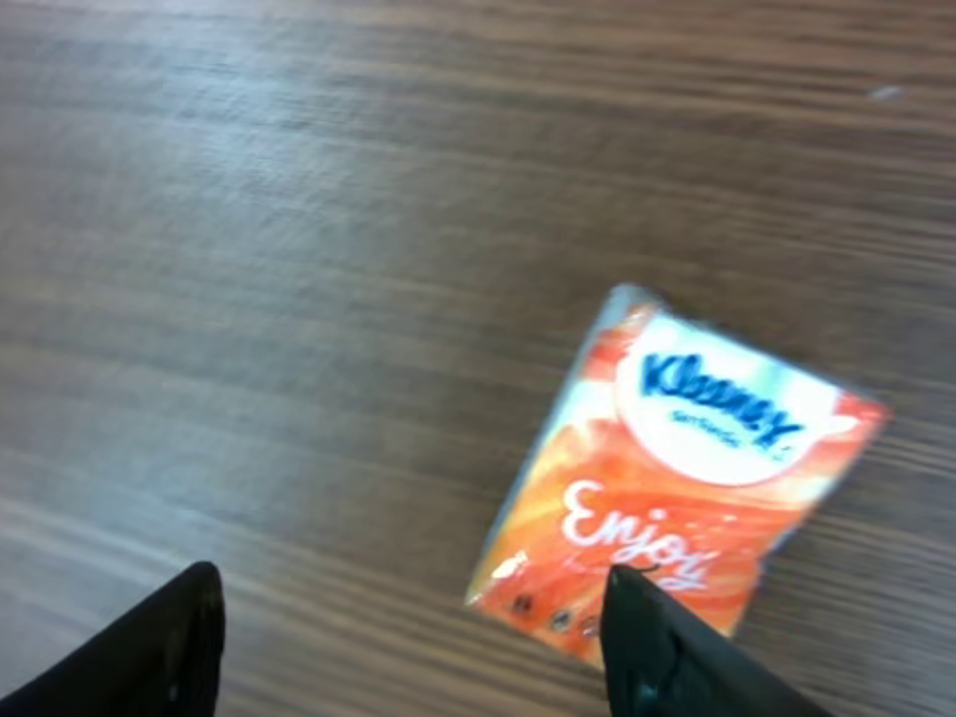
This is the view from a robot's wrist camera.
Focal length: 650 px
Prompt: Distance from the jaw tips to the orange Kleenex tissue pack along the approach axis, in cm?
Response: 2.7

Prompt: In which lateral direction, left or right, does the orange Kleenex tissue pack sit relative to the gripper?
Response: right

